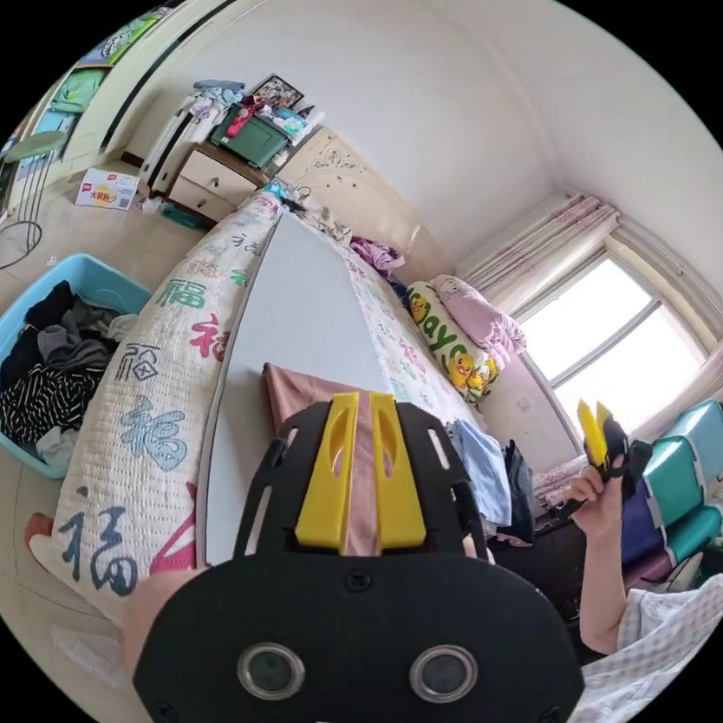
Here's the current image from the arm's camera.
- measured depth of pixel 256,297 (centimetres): 52
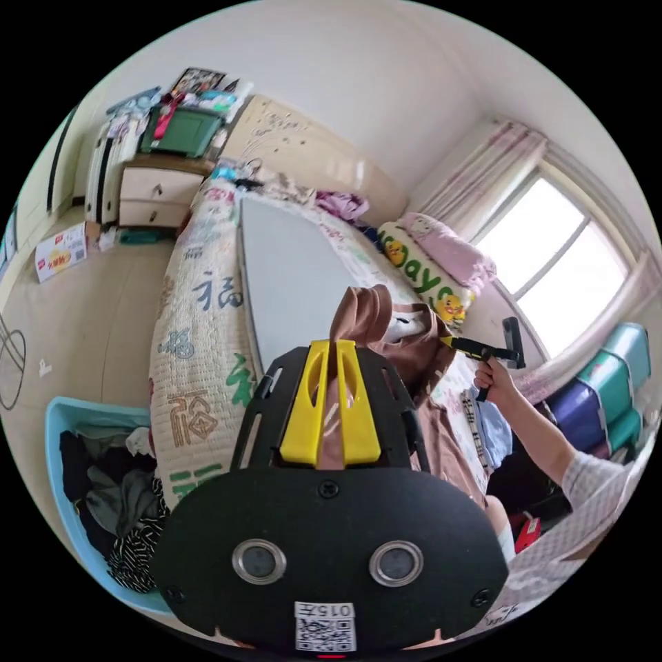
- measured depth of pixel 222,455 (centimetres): 22
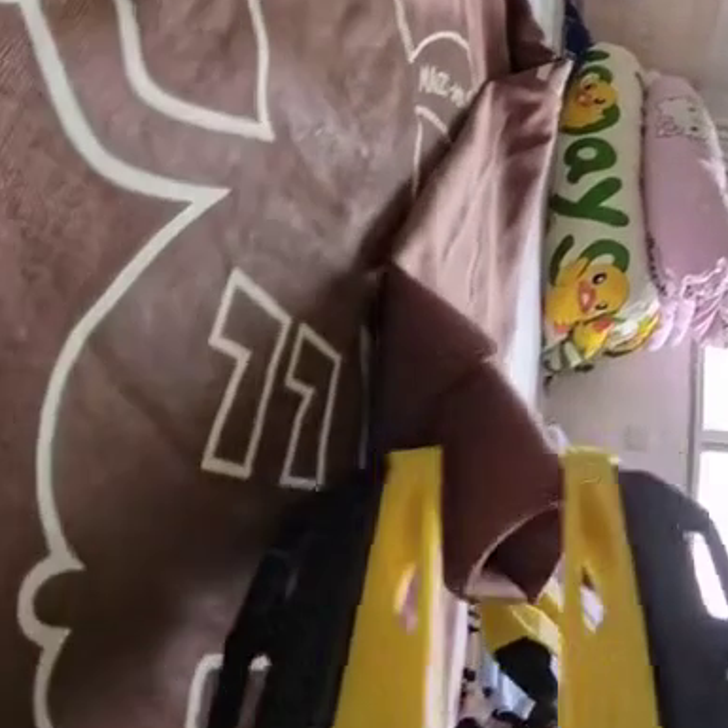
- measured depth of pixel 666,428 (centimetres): 163
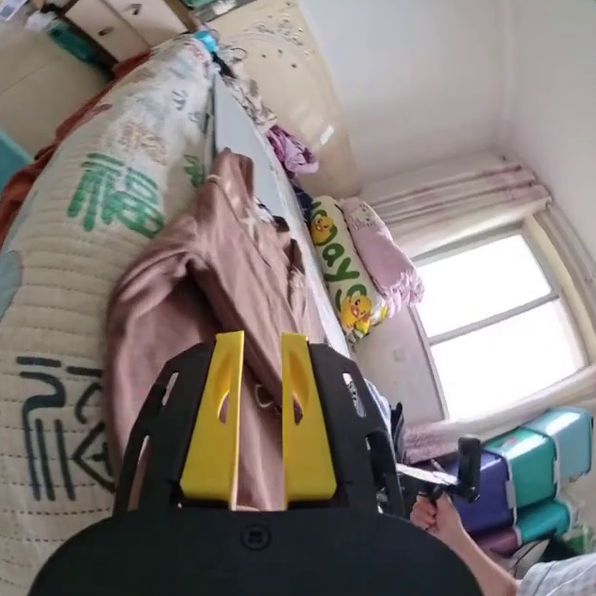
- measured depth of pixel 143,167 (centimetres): 24
